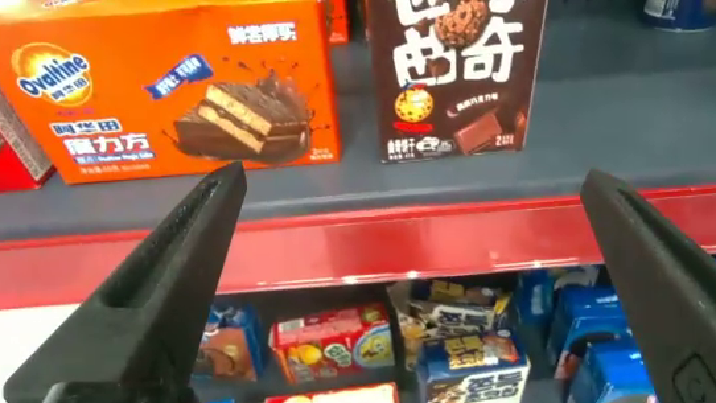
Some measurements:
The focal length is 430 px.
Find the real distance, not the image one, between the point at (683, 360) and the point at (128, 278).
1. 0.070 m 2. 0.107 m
2. 0.107 m
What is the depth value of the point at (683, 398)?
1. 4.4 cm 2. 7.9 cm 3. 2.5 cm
2. 7.9 cm
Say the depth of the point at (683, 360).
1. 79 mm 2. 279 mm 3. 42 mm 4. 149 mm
1. 79 mm
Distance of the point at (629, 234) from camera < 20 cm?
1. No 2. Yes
2. Yes
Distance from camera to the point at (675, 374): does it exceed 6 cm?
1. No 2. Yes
2. Yes
